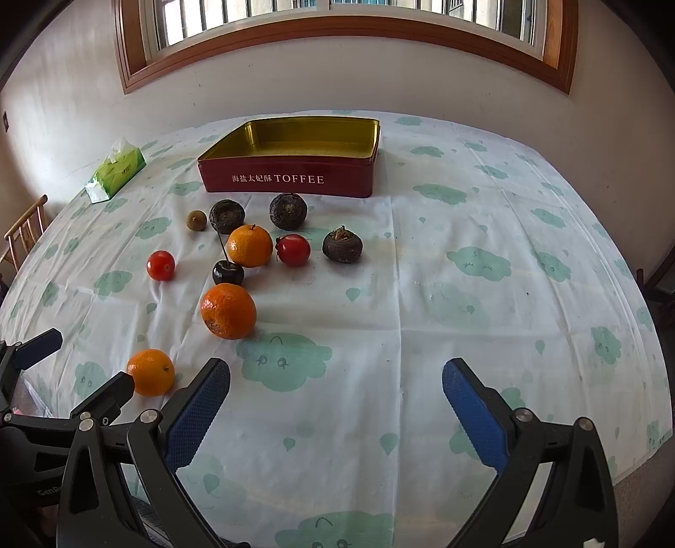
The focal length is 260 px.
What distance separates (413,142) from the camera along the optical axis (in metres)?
0.414

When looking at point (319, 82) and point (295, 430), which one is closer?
point (295, 430)

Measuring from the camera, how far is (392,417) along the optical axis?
0.147 meters

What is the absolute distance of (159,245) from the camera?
0.253 metres

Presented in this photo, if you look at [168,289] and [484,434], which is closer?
[484,434]

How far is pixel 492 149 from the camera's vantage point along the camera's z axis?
43.4 cm

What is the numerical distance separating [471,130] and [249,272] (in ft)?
2.034

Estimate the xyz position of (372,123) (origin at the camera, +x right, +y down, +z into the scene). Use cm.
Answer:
(5.8, -26.4, 35.8)

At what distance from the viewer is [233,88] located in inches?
22.94

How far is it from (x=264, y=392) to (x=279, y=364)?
0.074ft

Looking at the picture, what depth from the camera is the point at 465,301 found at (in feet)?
0.658

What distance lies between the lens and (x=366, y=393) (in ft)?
0.517

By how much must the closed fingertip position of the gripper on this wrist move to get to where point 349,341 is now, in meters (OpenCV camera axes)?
(0.008, 0.003, 0.053)

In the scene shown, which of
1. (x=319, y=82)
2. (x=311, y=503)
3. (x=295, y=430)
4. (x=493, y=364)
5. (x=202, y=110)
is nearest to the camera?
(x=311, y=503)

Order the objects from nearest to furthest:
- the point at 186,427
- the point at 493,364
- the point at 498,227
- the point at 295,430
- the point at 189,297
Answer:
the point at 186,427
the point at 295,430
the point at 493,364
the point at 189,297
the point at 498,227

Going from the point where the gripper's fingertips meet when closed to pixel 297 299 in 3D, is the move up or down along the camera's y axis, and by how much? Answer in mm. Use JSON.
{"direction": "up", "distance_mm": 26}

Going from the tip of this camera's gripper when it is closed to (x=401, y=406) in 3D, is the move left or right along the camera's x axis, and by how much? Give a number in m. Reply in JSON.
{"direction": "right", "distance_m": 0.040}

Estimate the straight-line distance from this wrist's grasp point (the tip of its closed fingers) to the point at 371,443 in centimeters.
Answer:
6.3

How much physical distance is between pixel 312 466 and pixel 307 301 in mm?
123

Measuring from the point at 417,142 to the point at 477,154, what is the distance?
126 millimetres

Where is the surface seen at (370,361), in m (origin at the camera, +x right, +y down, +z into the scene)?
(0.023, 0.051, 0.172)

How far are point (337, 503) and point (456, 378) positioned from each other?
10.4 cm

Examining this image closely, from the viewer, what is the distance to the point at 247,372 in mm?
168

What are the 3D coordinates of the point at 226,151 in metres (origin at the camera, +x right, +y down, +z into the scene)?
(-0.178, -0.216, 0.351)

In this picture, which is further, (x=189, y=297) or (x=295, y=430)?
(x=189, y=297)

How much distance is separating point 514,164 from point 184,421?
2.000ft

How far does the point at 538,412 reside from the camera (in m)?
0.135
